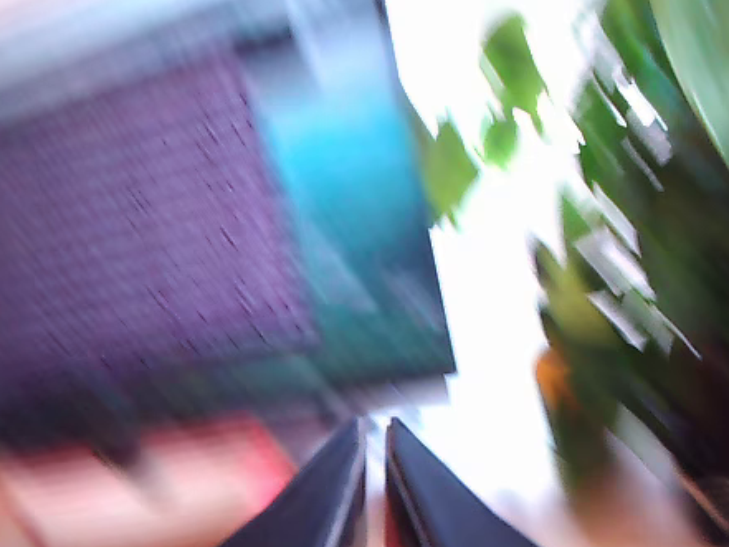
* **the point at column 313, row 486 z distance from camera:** 102 mm
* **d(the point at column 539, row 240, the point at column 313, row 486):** 389 mm
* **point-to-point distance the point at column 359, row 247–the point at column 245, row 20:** 163 mm
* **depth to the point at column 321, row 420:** 513 mm
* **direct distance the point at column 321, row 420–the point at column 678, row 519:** 240 mm
